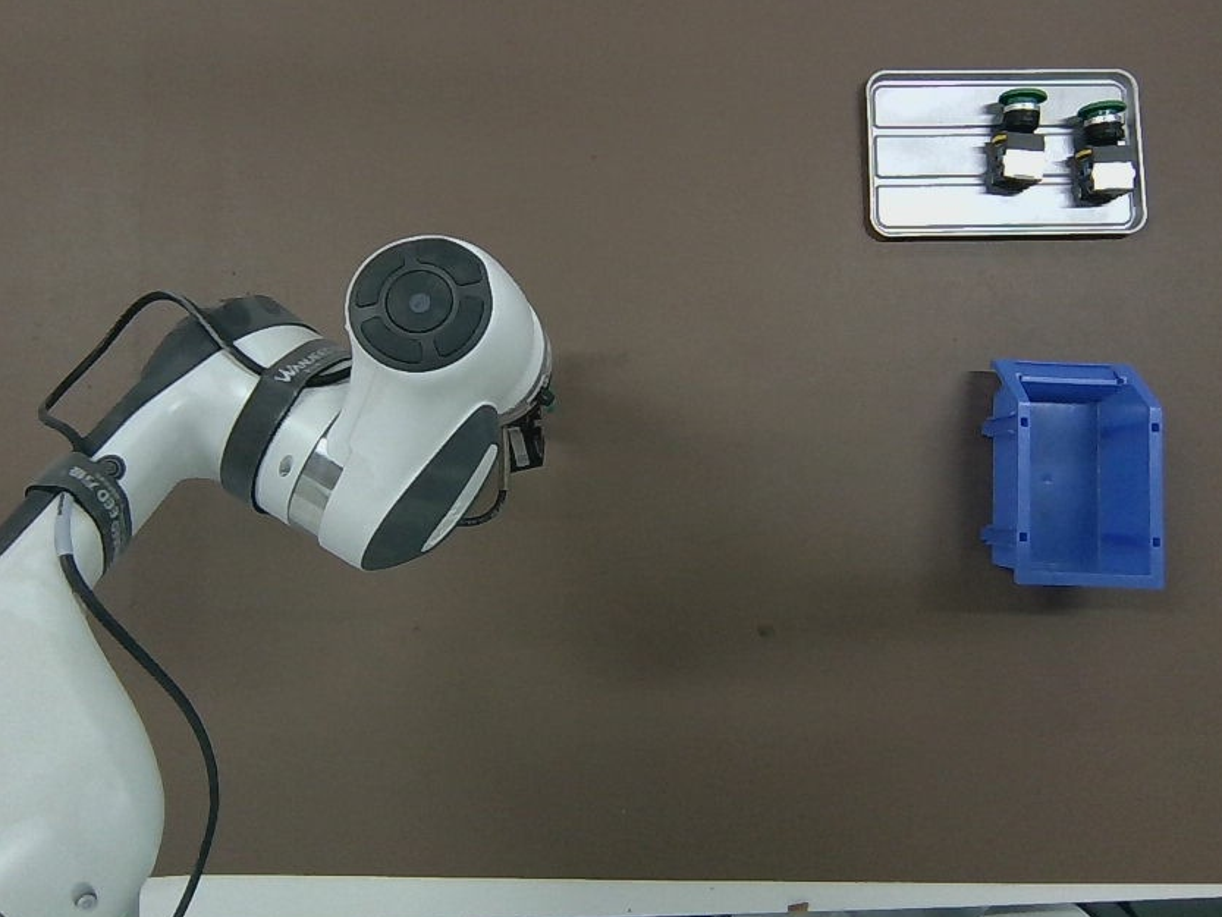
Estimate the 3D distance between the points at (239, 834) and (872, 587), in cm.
55.8
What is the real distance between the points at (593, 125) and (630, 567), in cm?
38.3
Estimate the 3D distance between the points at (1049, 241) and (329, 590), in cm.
68.4
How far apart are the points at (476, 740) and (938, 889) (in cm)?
39.6
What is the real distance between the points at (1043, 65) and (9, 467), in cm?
95.1
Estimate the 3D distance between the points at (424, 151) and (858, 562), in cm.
51.2
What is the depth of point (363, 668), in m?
0.837
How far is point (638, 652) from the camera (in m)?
0.838
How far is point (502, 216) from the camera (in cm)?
87.0
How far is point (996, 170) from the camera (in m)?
0.859
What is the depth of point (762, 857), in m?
0.819
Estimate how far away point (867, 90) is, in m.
0.877
